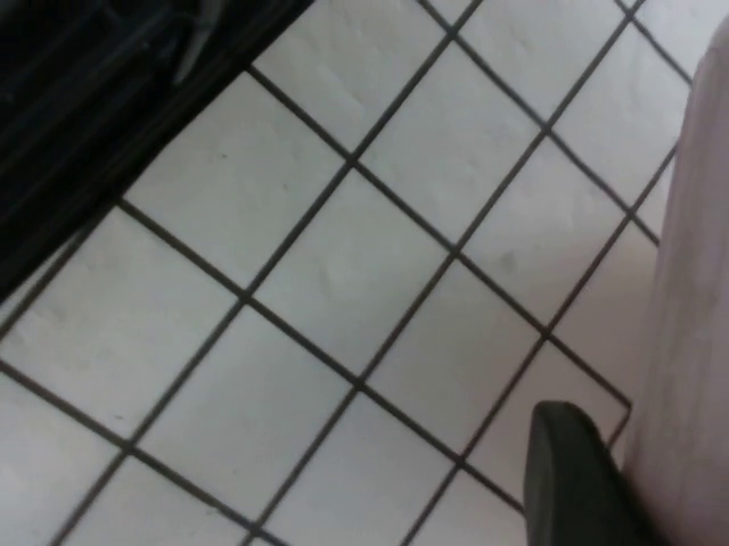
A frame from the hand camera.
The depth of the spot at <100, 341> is 7.5 inches.
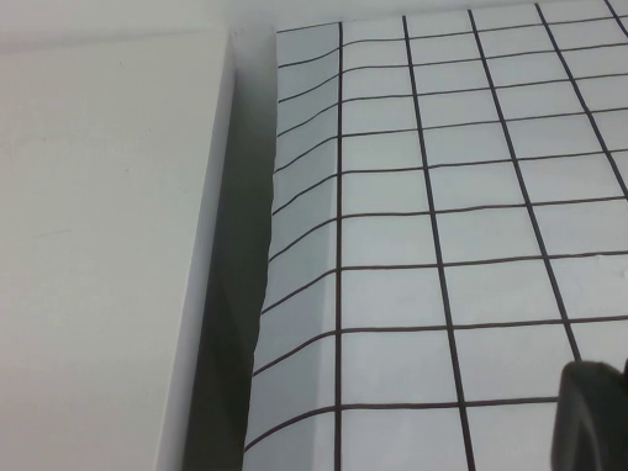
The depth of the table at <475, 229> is 13.9 inches.
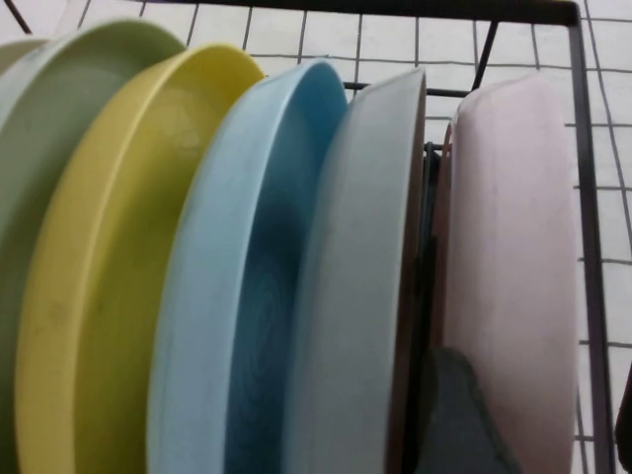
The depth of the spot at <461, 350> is 4.5 inches.
